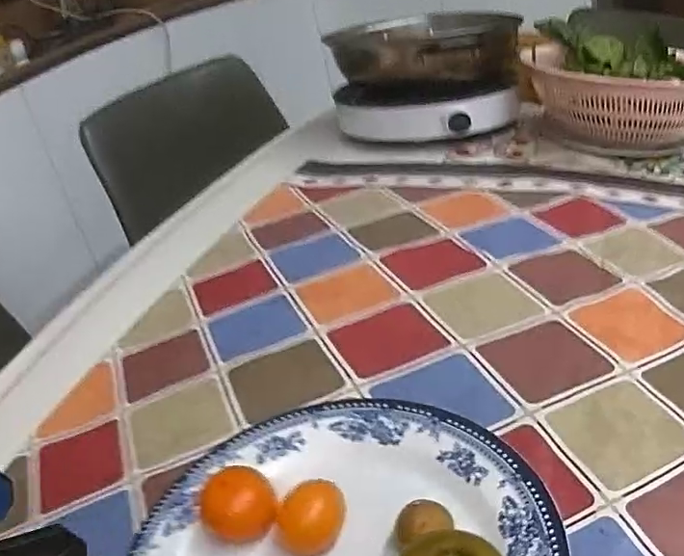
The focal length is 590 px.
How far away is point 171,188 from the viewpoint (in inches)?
34.66

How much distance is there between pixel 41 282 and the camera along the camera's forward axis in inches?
41.89

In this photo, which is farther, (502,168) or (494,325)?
(502,168)

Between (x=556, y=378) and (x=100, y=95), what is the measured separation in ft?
3.731

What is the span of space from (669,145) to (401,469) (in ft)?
1.770

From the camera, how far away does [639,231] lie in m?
0.483

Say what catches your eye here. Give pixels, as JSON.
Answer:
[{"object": "blue-and-white plate", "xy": [195, 494]}]

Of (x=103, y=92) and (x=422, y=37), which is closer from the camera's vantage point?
(x=422, y=37)

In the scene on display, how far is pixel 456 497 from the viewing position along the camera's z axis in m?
0.274

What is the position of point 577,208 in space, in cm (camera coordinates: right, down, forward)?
(21.9, -7.5, 53.4)

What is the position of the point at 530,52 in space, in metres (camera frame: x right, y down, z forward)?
(0.230, -0.301, 0.699)

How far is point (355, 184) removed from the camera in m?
0.666

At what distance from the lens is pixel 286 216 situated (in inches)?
24.46

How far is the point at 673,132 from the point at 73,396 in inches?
25.99

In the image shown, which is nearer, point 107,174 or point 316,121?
point 107,174

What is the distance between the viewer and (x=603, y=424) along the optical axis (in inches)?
11.93

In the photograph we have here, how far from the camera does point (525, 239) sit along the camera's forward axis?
49.5 cm

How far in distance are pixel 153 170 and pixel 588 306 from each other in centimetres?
67.8
